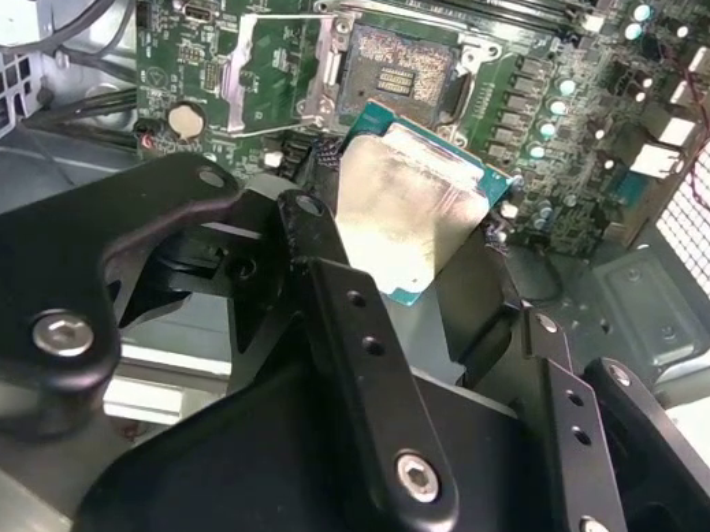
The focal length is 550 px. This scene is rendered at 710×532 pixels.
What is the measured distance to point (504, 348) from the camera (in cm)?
11.4

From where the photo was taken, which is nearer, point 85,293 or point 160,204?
point 85,293

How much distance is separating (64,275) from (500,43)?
271 millimetres

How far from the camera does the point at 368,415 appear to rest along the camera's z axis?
0.07 meters

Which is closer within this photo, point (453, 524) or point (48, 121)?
point (453, 524)

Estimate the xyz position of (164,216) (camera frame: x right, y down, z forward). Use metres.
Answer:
(-0.031, -0.008, 0.089)

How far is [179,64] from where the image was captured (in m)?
0.30

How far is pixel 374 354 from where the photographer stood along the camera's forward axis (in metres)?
0.08

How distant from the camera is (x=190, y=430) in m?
0.07

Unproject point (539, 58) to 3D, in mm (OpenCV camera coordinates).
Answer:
(100, -113, 287)

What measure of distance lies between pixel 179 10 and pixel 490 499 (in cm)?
27.7

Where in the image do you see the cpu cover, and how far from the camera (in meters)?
[279,73], 0.299 meters

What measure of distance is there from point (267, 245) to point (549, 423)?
2.39 inches

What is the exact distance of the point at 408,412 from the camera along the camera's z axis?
71mm

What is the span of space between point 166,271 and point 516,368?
0.229 feet

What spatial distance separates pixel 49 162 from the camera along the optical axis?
12.75 inches

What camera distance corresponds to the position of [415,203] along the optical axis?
0.467 ft

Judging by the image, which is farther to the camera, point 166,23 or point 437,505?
point 166,23
